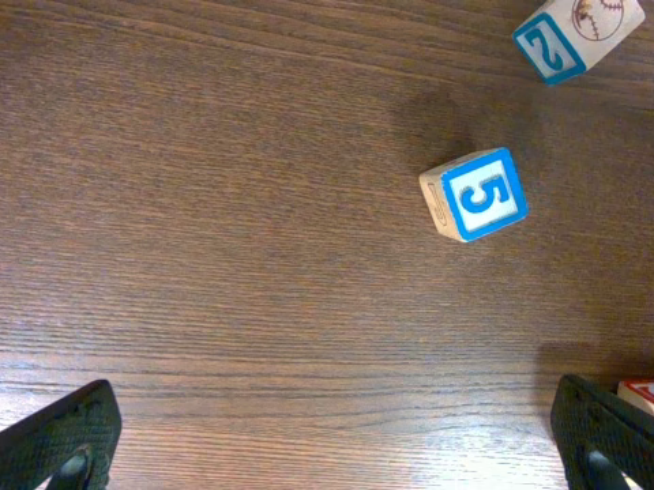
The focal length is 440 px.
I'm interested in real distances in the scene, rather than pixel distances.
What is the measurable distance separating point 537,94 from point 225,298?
172mm

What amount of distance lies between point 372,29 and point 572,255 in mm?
143

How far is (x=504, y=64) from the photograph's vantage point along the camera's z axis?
0.652 feet

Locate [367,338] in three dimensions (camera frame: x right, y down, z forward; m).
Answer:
(0.019, 0.045, 0.212)

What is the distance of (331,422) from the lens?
0.216 m

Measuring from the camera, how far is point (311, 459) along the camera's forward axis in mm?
218

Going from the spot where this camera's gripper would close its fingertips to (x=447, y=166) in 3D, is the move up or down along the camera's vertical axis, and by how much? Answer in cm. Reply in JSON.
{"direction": "up", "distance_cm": 6.7}

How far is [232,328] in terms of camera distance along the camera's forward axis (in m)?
0.207

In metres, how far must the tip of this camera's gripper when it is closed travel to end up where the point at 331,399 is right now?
0.126

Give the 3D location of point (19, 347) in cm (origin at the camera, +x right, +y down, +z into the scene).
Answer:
(-13.8, 4.6, 20.1)

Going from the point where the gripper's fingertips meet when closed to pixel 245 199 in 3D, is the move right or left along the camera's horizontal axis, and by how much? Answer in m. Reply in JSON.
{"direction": "left", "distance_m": 0.038}

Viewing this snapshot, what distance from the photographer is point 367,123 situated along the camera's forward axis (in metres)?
0.198

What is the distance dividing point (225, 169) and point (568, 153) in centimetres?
16.0

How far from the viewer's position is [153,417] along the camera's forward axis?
0.210 metres

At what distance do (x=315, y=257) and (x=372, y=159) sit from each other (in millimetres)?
52

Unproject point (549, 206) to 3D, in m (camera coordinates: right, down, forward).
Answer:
(0.107, -0.019, 0.209)

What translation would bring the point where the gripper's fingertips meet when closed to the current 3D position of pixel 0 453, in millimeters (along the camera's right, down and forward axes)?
(-49, -4, -31)

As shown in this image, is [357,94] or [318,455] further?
[318,455]

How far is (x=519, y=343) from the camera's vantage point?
217 mm

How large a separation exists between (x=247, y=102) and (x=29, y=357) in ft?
0.496

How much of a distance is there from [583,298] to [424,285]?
0.271 feet

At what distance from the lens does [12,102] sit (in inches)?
7.38

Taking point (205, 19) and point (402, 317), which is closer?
point (205, 19)

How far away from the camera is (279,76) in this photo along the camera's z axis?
193mm

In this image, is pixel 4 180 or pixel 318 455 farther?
pixel 318 455
